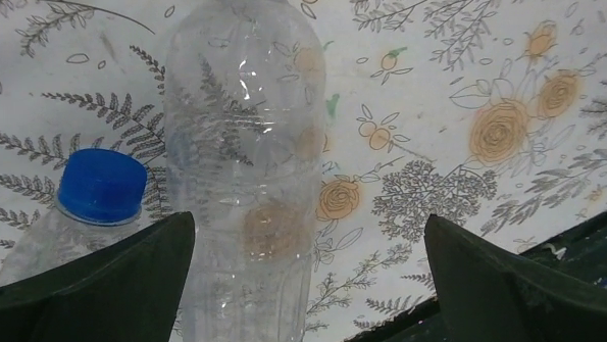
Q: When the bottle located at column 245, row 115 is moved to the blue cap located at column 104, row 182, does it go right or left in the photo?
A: left
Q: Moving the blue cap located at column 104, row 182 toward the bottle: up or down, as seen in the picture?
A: up
